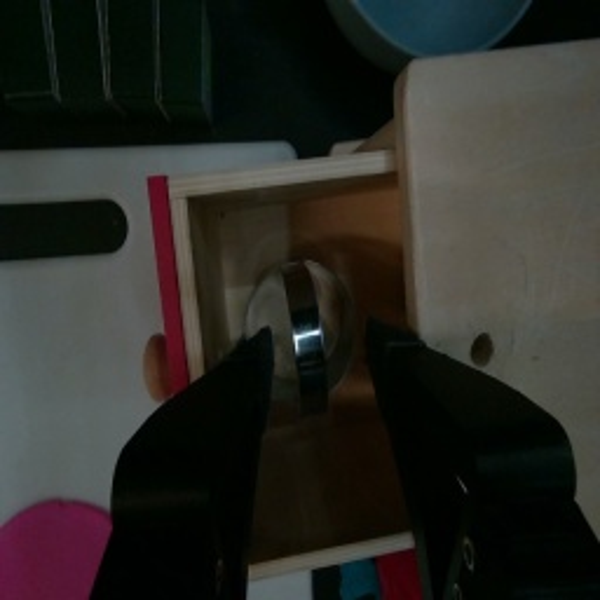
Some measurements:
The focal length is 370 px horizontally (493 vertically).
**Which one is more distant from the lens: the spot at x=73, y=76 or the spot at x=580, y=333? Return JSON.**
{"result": "spot at x=73, y=76"}

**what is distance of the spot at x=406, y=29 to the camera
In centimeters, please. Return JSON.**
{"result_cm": 21.6}

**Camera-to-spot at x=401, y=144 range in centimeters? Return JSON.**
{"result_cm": 12.4}

